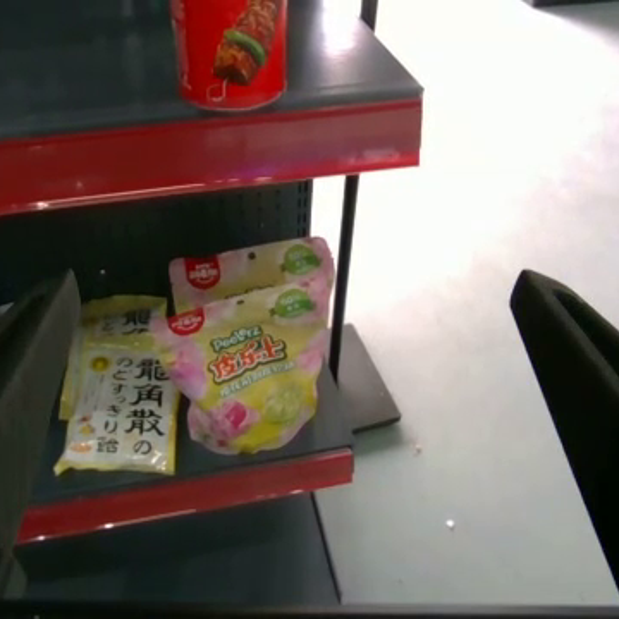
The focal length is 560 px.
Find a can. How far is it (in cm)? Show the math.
Position in the image: (229, 31)
Endpoints: (177, 55), (286, 55)
Size in the image = 286 - 177 = 109 px
Physical size ≈ 6.1 cm
Depth = focal length × physical size / size in the image = 560 × 6.1 / 109 = 31.3 cm
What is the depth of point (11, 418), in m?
0.091
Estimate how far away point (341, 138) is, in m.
0.343
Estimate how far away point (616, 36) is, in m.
2.902
